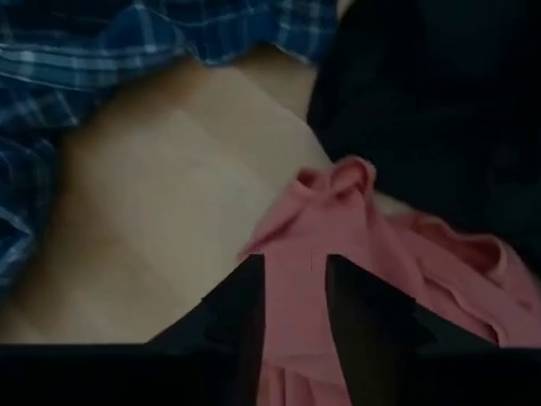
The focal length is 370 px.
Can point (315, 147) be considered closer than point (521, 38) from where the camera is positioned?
No

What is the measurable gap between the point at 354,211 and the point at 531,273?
100 mm

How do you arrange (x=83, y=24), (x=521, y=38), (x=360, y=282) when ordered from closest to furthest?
(x=360, y=282) < (x=521, y=38) < (x=83, y=24)

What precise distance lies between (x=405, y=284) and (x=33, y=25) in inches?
9.55

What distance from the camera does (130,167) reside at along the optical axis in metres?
0.244

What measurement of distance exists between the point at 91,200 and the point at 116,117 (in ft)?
0.194

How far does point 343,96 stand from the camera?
0.197 metres

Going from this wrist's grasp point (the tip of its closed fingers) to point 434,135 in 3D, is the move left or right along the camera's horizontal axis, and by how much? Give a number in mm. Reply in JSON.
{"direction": "right", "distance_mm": 70}

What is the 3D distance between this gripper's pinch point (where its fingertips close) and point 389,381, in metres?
0.048

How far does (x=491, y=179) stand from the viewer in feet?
0.563

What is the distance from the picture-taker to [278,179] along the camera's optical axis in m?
0.226

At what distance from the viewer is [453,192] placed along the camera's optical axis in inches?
7.25

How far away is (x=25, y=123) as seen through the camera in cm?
21.8

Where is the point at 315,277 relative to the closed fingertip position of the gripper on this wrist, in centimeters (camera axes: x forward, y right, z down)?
(6.6, 1.4, 1.7)

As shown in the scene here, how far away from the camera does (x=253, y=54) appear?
0.788ft

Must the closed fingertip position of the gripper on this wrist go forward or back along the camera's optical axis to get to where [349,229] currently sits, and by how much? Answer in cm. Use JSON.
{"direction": "forward", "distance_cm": 6.5}

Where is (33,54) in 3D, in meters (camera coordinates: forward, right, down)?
(0.198, -0.132, -0.082)

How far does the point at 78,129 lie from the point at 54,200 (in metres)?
0.052

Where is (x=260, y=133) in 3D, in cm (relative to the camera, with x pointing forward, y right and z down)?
(23.2, -0.6, -4.4)

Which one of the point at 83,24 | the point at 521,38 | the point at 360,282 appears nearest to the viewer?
the point at 360,282

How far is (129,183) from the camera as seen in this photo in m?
0.242

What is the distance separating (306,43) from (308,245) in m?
0.119

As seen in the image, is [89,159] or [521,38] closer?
[521,38]

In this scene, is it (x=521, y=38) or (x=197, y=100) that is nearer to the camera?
(x=521, y=38)

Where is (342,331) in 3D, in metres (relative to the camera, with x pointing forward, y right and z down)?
(0.090, 0.017, 0.031)

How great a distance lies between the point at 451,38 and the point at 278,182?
11.5cm

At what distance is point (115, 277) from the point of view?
23.5 cm
